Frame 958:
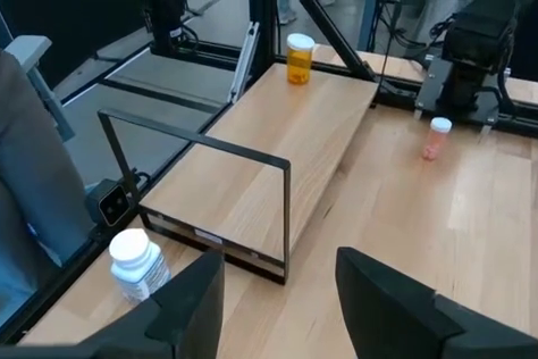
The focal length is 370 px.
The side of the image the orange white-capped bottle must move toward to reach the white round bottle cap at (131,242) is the left.
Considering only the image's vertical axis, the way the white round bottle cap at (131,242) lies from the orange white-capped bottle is down.
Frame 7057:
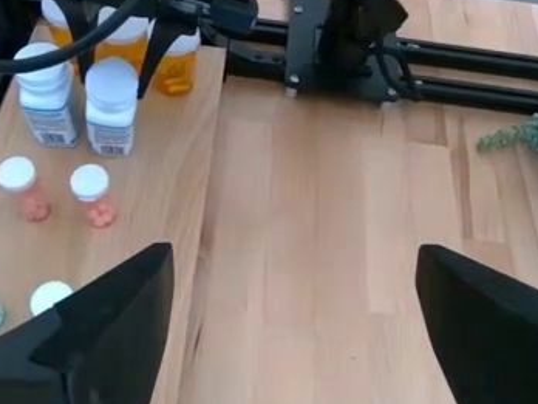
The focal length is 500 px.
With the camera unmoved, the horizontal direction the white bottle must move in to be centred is right.
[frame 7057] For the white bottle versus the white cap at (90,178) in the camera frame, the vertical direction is up.
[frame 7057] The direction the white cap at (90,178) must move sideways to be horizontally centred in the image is right.
